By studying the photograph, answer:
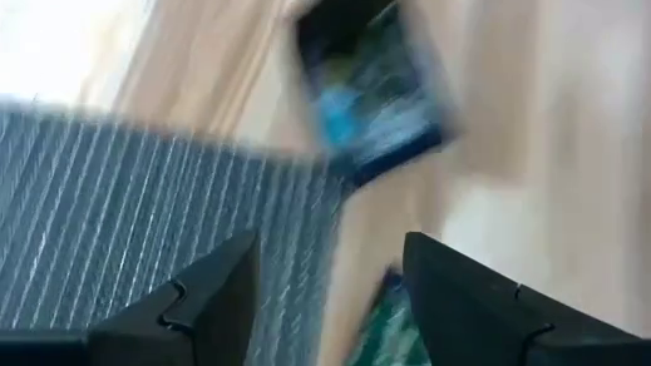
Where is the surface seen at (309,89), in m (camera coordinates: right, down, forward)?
(-0.007, -0.037, 0.160)

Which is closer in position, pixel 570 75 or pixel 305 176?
pixel 305 176

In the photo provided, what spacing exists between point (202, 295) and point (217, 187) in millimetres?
120

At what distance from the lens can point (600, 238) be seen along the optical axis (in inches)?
7.62

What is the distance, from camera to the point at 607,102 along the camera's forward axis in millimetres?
214

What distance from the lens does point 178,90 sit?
0.639ft

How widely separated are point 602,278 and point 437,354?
14.1 cm

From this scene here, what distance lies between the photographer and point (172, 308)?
6.3 cm

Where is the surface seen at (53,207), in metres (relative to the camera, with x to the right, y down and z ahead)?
(-0.122, 0.011, 0.174)

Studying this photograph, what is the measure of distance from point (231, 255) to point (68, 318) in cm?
12.2

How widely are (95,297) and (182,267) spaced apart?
38mm

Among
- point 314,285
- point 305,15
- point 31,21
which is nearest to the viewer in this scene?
point 305,15

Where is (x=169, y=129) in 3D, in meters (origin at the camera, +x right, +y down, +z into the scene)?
(-0.074, -0.025, 0.189)

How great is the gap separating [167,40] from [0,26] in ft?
0.278

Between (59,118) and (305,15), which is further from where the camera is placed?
(59,118)

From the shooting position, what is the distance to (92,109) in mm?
188

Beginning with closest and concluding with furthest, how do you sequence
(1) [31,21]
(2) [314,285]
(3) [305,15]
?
(3) [305,15], (2) [314,285], (1) [31,21]

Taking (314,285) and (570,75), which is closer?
(314,285)

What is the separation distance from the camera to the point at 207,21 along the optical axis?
20.6cm

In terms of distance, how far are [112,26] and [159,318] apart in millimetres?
192

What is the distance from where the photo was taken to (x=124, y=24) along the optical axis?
0.662 ft

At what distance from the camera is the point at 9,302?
16.2 centimetres

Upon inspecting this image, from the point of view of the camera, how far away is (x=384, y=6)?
0.478 feet
